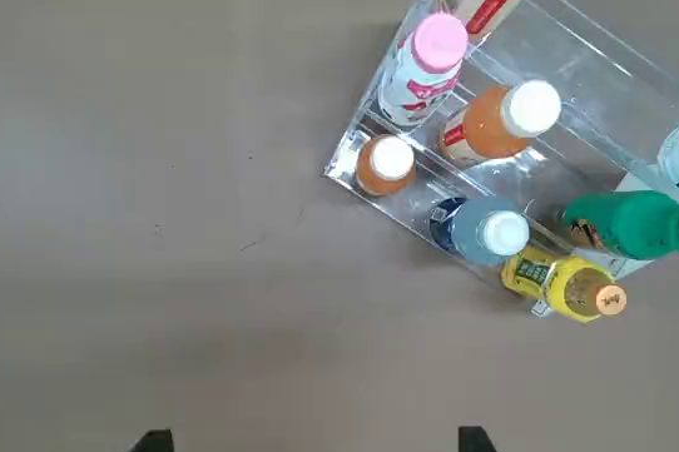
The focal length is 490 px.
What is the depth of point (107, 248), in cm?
65.2
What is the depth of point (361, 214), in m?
0.650
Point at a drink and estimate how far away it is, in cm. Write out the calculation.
Location: (497, 127)
Endpoints: (491, 88), (509, 156)
Size in the image = sqrt((509 - 491)**2 + (156 - 88)**2) = 70 px
True size ~ 5.7 cm
Depth = focal length * true size / size in the image = 490 * 5.7 / 70 = 39.9 cm
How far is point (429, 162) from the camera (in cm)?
60.3
